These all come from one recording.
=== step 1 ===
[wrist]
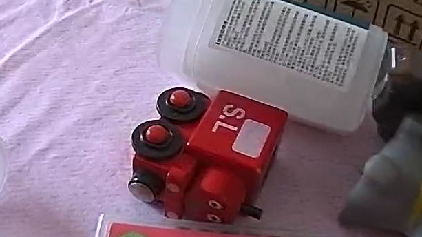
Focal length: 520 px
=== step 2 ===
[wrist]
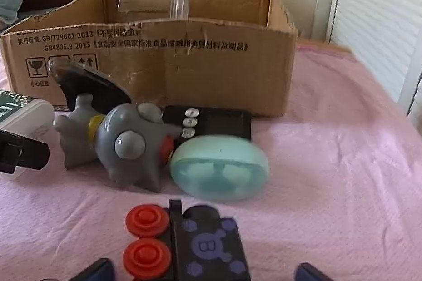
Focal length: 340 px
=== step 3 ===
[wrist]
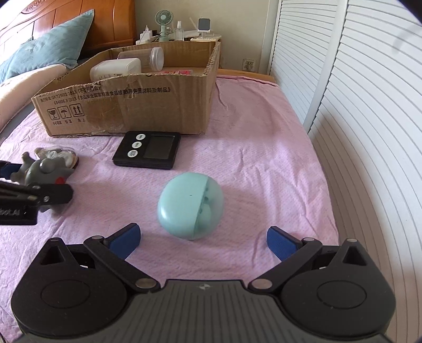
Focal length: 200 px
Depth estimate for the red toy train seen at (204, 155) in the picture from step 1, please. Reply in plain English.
183 mm, roughly.

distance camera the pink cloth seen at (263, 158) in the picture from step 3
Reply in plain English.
About 209 mm from the camera.

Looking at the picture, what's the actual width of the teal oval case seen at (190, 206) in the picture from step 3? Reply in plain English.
About 51 mm, judging by the image.

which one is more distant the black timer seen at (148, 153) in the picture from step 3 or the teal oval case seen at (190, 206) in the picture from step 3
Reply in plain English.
The black timer.

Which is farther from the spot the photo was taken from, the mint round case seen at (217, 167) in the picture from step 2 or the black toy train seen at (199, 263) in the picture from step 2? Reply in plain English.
The mint round case is farther.

